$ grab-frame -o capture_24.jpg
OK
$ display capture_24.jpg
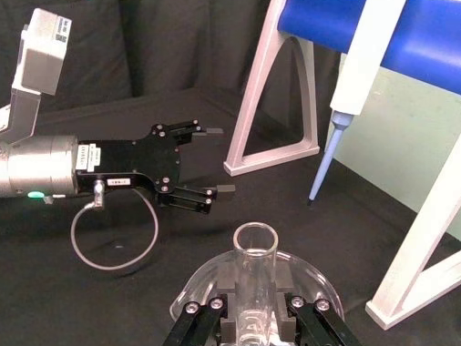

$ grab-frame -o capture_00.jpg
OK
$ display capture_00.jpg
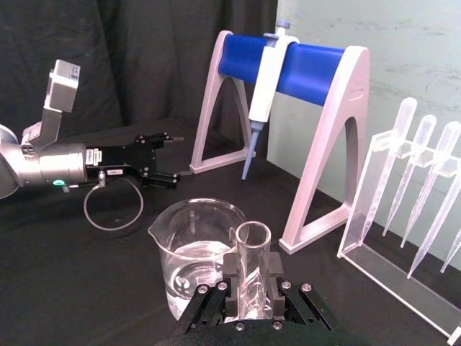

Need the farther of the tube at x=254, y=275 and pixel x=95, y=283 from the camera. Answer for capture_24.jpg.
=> Pixel x=95, y=283 is farther.
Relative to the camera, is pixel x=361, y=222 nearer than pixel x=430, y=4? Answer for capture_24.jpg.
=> no
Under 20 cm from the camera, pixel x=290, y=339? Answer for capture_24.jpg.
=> yes
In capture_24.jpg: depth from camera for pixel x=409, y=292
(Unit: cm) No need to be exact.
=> I'd estimate 35 cm.
